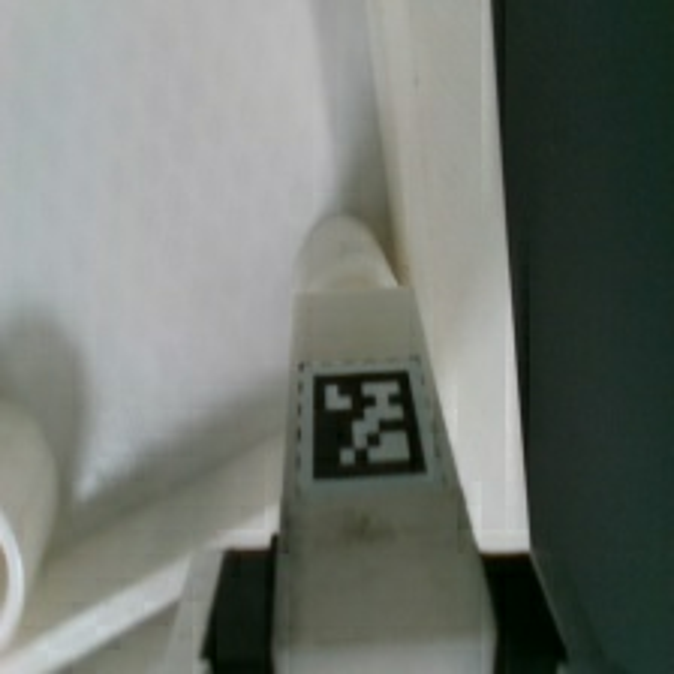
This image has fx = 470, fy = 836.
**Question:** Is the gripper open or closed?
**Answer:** It looks closed.

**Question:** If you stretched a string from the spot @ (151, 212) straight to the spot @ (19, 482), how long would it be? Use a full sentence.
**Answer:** The distance separating the spot @ (151, 212) and the spot @ (19, 482) is roughly 6.5cm.

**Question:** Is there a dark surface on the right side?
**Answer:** Yes, a dark surface runs along the right side.

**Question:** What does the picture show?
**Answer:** A pale gripper finger with a black-and-white square marker reaches toward a white, rounded object beside a white edge, with a dark surface on the right and another white rounded object on the left.

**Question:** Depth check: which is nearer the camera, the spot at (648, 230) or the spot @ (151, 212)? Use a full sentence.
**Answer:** Of the spot at (648, 230) and the spot @ (151, 212), the lower depth value goes to the spot @ (151, 212).

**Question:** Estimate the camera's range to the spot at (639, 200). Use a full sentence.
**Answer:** Relative to the camera, the spot at (639, 200) sits at a depth of 16.6cm.

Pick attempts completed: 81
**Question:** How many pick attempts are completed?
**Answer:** 81 pick attempts are completed.

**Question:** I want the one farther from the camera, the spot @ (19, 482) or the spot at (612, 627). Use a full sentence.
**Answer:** Between the spot @ (19, 482) and the spot at (612, 627), the object deeper in the scene is the spot at (612, 627).

